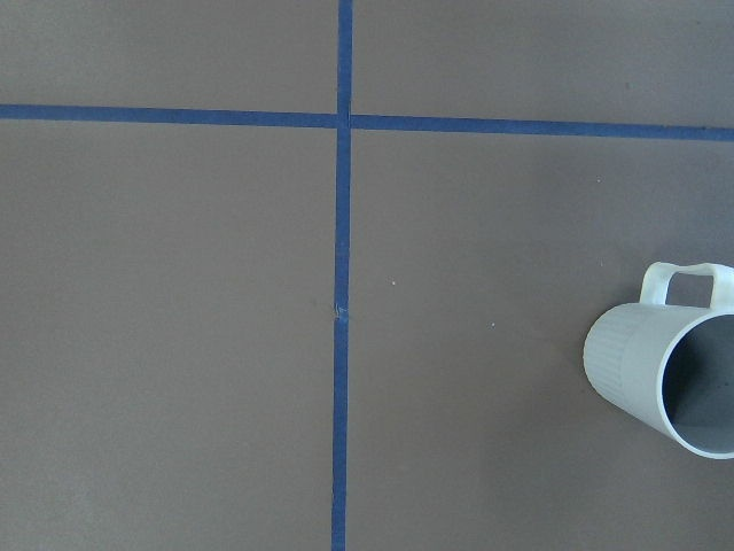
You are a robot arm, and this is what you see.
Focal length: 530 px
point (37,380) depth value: 36 cm
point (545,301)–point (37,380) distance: 36 cm
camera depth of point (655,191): 39 cm
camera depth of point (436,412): 38 cm
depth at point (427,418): 38 cm
